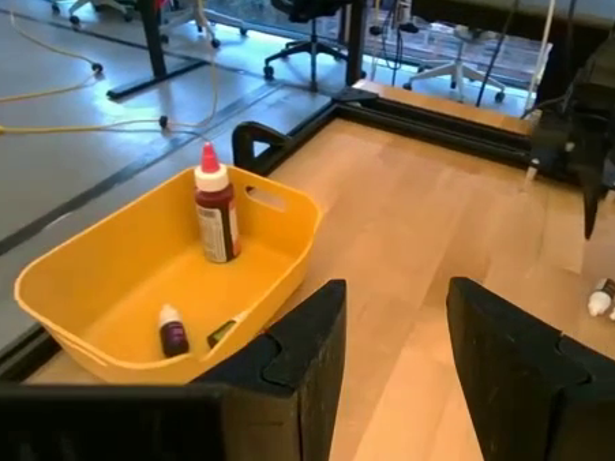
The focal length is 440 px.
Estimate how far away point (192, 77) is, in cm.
296.2
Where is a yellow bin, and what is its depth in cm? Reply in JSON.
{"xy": [94, 288], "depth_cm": 35.0}
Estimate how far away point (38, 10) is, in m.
3.78
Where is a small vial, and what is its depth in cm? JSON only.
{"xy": [604, 293], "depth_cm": 42.4}
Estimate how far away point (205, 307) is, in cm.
38.5
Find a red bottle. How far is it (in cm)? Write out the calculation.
Pixel: (213, 197)
Edge pixels: (209, 143), (221, 263)
Size in pixels = sqrt((221 - 209)^2 + (263 - 143)^2) = 121 px
True size ≈ 11.6 cm
Depth = focal length * true size / size in pixels = 440 * 11.6 / 121 = 42.2 cm
